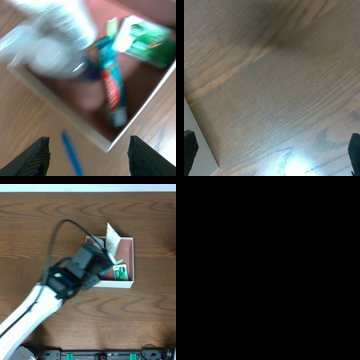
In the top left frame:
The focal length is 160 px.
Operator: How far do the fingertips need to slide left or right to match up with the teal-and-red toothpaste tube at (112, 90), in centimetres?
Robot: Right: 4.5 centimeters
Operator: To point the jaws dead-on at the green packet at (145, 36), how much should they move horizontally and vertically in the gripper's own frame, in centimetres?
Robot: Right: 9.3 centimeters, up: 3.7 centimeters
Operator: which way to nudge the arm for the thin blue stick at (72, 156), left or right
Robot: Left
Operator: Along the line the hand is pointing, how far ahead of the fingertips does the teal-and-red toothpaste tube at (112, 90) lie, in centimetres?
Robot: ~16.1 centimeters
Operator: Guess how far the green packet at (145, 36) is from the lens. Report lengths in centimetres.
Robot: ~24.2 centimeters
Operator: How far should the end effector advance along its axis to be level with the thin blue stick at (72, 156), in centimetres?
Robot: ~13.8 centimeters
